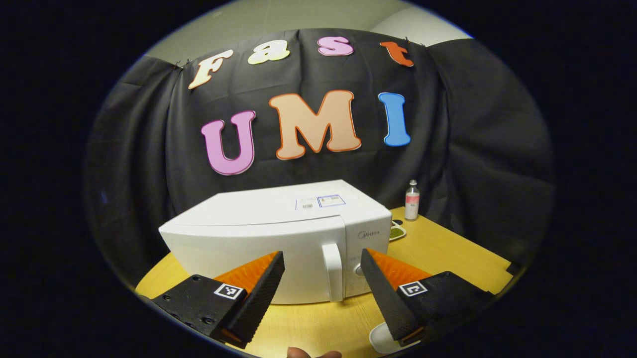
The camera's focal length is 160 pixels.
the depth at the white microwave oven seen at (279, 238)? 17.4 centimeters
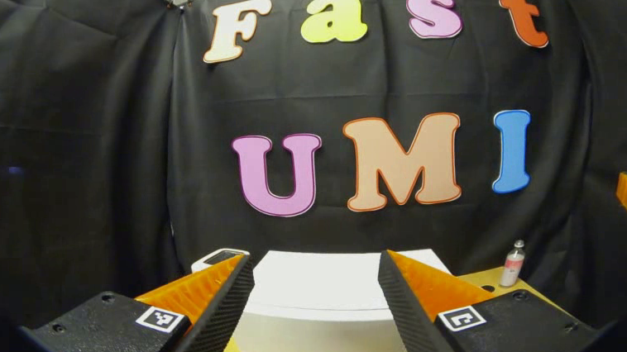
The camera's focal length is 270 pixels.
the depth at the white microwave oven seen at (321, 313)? 36.1 centimeters
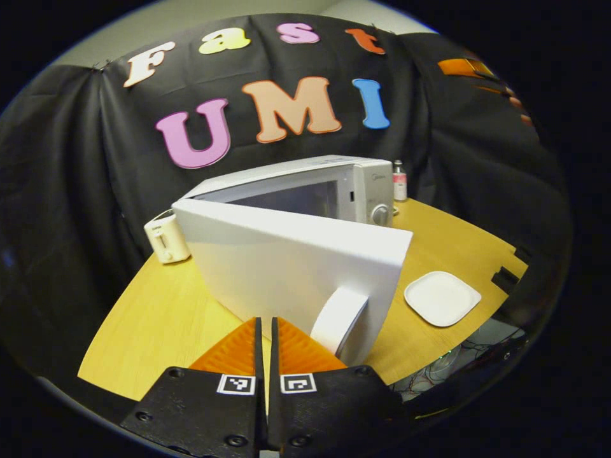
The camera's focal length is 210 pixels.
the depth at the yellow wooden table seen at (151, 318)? 28.7 centimeters
